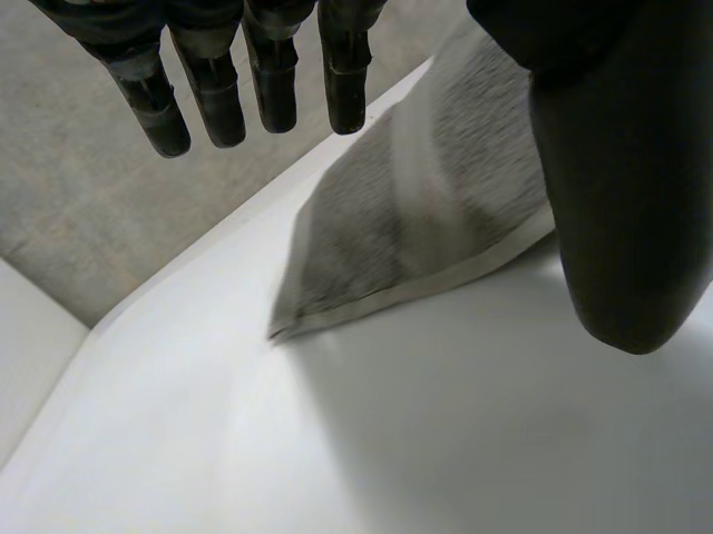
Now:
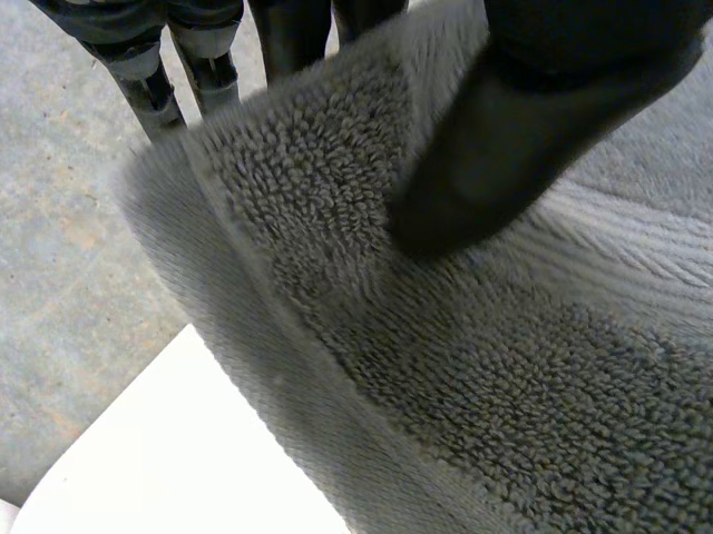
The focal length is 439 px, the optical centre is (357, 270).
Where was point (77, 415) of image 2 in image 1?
[136, 272]
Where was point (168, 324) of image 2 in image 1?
[211, 213]
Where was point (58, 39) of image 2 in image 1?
out of view
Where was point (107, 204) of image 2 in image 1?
hidden
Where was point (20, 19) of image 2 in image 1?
out of view
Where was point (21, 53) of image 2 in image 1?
out of view
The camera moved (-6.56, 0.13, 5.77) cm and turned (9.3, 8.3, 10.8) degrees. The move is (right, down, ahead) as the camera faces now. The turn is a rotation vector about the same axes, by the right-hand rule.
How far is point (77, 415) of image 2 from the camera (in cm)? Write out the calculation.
In image 1: (136, 272)
Lens distortion: small
Corrected for the turn = (136, 272) rotated by (-9.3, -8.3, -10.8) degrees = (55, 400)
Parallax in x = 55 - 77 = -22 px
Pixels from centre = 55 - 357 = -302 px
Depth = (focal length · move right - pixels from centre · move ahead) / parallax = (439 · (-6.56) - (-302) · 5.77) / (-22) = (-2879.84 - (-1742.54)) / (-22) = -1137.3 / (-22) = 51.7 cm
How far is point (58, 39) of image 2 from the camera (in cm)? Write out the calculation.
In image 1: out of view, so can't triangulate
Depth ≈ 46.1 cm
